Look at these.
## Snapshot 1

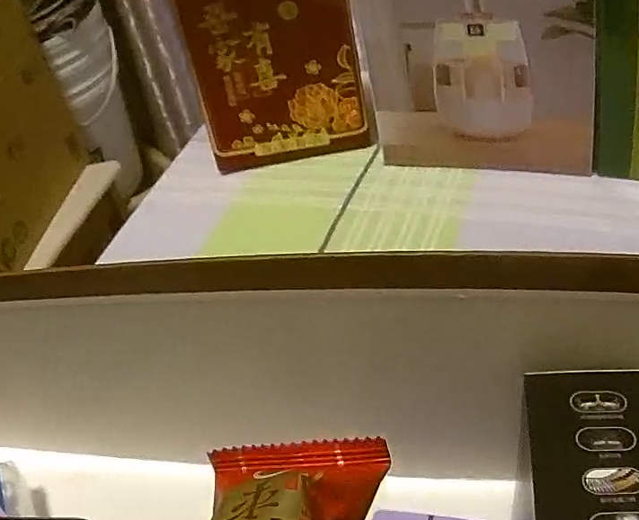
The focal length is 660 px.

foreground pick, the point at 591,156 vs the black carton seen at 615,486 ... black carton seen at 615,486
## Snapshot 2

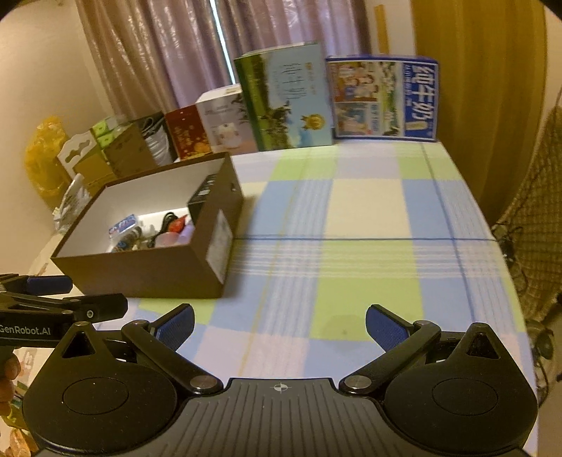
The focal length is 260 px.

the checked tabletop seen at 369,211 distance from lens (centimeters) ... 45.0
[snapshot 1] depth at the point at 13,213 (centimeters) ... 102.1
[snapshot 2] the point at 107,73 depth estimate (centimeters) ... 131.4
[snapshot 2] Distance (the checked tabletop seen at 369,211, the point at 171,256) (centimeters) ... 33.5
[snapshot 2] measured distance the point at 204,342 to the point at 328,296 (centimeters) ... 18.3
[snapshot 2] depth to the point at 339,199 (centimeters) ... 48.8
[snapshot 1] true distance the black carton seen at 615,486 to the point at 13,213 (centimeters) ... 104.8
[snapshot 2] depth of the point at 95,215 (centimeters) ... 49.2
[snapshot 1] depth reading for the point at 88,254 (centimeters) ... 119.6
